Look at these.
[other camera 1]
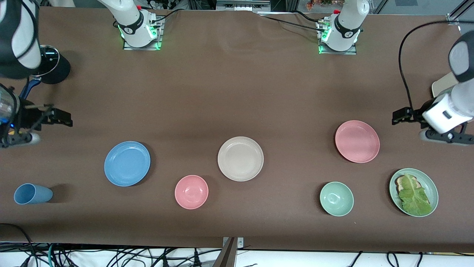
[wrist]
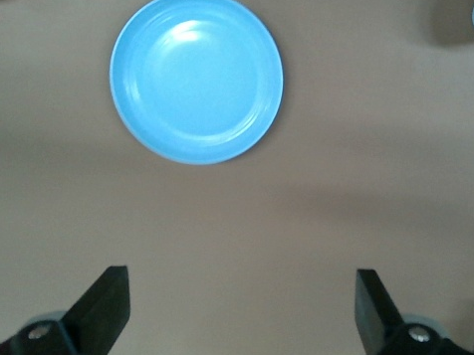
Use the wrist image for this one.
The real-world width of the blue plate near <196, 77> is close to 0.201 metres.
